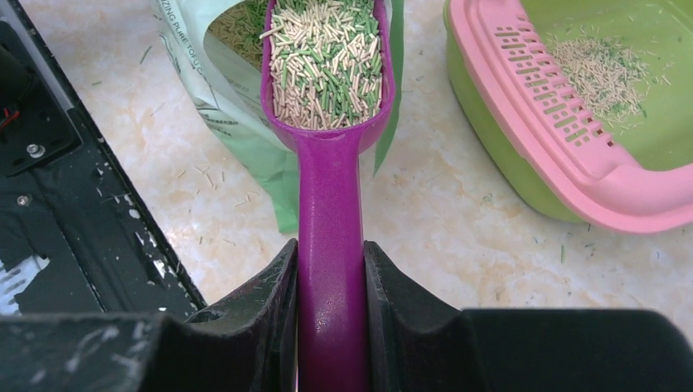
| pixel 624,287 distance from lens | 32.4 cm. |
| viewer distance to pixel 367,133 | 14.0 cm. |
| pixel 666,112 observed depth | 39.2 cm. |
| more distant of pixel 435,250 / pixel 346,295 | Pixel 435,250. |
